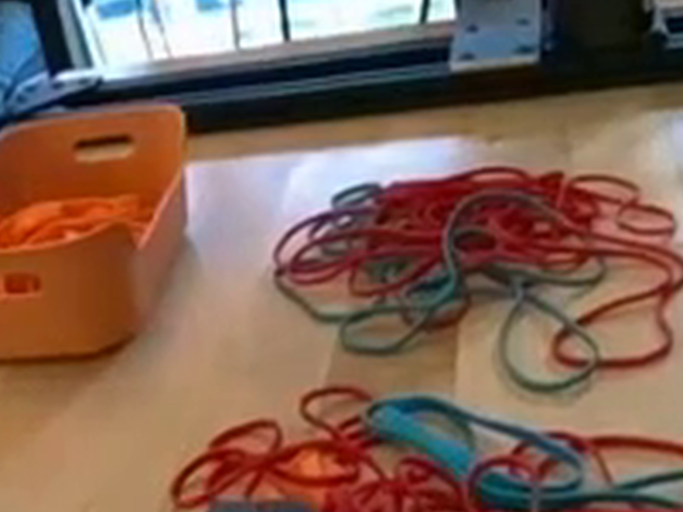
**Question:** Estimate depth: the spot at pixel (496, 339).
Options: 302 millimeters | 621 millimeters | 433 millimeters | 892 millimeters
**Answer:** 433 millimeters

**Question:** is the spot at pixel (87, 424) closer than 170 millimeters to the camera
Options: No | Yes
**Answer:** No

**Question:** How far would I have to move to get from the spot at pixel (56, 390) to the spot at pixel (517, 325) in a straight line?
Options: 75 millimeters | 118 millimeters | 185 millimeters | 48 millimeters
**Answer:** 185 millimeters

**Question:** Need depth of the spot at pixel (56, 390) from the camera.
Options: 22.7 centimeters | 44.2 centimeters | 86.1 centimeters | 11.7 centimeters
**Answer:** 44.2 centimeters

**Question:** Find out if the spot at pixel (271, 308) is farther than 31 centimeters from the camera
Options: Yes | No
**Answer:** Yes

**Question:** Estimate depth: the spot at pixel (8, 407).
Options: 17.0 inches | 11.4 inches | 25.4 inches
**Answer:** 17.0 inches

